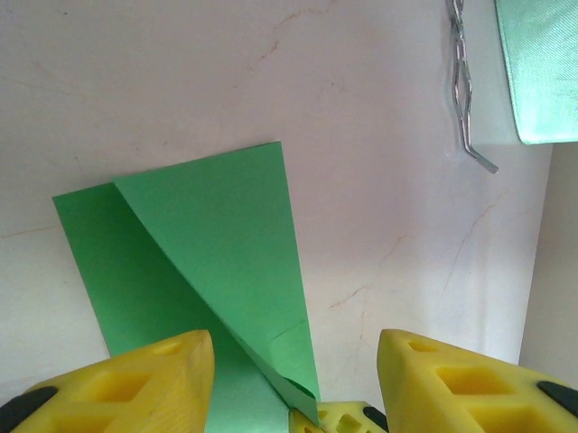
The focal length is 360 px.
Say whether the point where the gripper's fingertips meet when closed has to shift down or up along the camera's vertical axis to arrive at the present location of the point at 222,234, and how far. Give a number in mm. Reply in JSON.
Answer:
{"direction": "up", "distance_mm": 26}

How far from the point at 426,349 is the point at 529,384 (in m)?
0.02

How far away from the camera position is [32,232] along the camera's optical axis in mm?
112

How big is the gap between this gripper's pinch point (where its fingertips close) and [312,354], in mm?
128

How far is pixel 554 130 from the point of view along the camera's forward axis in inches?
15.46

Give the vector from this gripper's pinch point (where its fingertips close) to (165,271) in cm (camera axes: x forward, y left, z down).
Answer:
(5.0, 5.2, -1.2)

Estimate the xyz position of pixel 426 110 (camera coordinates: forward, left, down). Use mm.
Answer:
(271, -105, -81)

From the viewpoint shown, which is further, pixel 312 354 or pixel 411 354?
pixel 312 354

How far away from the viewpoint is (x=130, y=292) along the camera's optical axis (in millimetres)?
135

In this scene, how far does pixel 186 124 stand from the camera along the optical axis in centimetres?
14.3

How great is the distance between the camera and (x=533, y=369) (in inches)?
23.31

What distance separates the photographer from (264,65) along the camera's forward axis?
16.5 centimetres

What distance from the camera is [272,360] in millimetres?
190

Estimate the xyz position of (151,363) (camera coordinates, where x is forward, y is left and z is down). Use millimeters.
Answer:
(72, 28, 30)

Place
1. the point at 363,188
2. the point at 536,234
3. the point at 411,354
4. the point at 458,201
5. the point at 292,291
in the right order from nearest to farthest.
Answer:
1. the point at 411,354
2. the point at 292,291
3. the point at 363,188
4. the point at 458,201
5. the point at 536,234

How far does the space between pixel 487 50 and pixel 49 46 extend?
36.3cm

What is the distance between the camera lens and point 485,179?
36.8 cm

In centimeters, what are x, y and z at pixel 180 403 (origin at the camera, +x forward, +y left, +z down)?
(6.9, 2.2, 3.7)

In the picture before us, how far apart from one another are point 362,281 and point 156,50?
0.18m

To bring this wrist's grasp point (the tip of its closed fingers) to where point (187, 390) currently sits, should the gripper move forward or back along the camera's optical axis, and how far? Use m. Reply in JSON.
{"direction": "back", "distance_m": 0.020}

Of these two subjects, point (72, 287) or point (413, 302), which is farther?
point (413, 302)

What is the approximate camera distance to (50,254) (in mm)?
116

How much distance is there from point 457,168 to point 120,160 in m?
0.29

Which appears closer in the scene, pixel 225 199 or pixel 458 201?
pixel 225 199

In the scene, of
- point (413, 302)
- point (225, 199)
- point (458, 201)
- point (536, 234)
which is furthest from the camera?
point (536, 234)

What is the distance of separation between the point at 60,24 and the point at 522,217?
53.4cm
